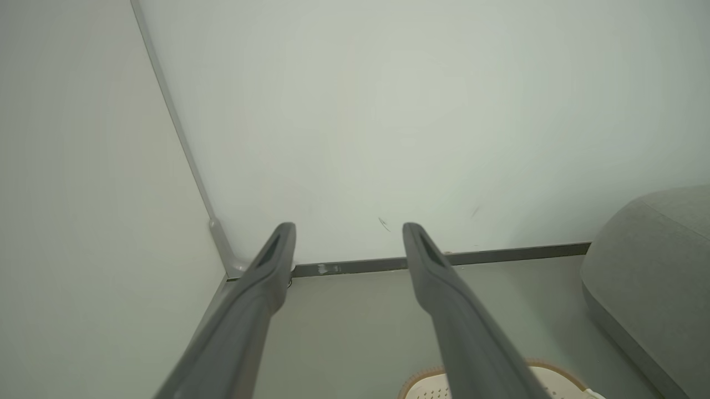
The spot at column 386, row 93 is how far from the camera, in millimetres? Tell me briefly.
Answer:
The distance from the camera to the spot at column 386, row 93 is 643 mm.
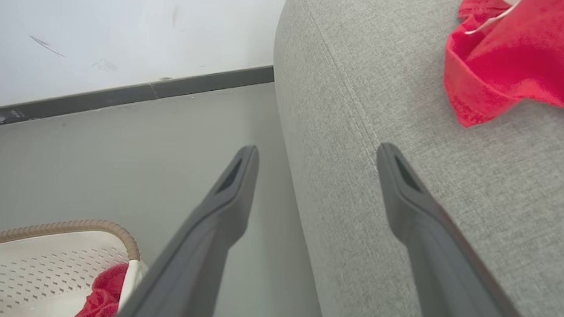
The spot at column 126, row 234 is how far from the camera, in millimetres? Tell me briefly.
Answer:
The distance from the camera to the spot at column 126, row 234 is 348 mm.
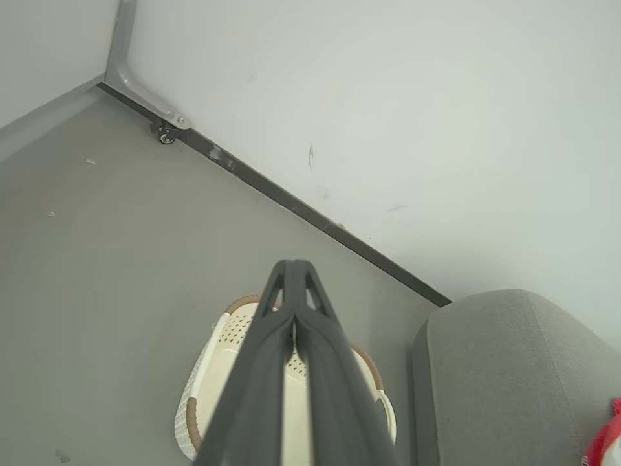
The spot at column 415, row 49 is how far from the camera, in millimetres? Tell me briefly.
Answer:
The distance from the camera to the spot at column 415, row 49 is 631 mm.
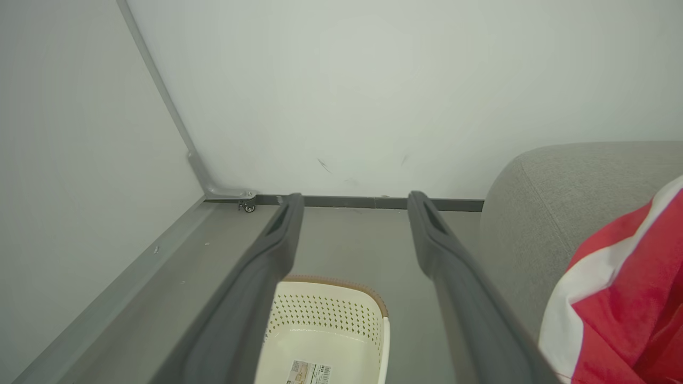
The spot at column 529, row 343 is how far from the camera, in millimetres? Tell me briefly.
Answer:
The distance from the camera to the spot at column 529, row 343 is 57 mm.
